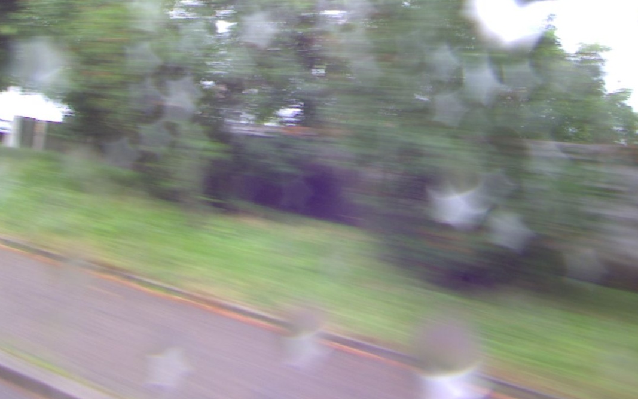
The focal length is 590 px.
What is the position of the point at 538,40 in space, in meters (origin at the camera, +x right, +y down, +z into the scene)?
(2.51, -1.74, 6.68)

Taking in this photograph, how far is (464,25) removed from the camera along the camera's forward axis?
22.4 feet

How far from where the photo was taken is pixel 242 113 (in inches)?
342

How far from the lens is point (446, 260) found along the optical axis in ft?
20.3

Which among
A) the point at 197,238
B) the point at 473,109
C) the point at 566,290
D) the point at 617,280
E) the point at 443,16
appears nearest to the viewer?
the point at 443,16

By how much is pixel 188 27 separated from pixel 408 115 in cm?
359

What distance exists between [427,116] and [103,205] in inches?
199

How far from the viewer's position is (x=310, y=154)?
10.1 m

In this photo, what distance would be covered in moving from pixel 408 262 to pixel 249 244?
189cm

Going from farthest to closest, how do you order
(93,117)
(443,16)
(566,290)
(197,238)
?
1. (93,117)
2. (566,290)
3. (197,238)
4. (443,16)

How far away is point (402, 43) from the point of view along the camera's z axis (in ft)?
17.6

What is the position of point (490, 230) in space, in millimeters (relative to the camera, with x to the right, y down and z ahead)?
(1611, 267, 5606)

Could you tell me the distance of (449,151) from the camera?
4.90 m

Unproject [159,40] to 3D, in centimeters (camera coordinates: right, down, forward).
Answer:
(-171, -165, 621)

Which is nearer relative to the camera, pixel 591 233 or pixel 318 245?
pixel 591 233

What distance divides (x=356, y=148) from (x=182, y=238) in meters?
2.47

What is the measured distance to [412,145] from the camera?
5.45 meters

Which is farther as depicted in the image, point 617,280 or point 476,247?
point 617,280

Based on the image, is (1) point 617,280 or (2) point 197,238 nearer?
(2) point 197,238

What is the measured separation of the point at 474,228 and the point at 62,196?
607cm

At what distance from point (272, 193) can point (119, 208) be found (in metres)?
4.55

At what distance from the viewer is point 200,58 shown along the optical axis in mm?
7985

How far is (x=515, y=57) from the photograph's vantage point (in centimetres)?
589
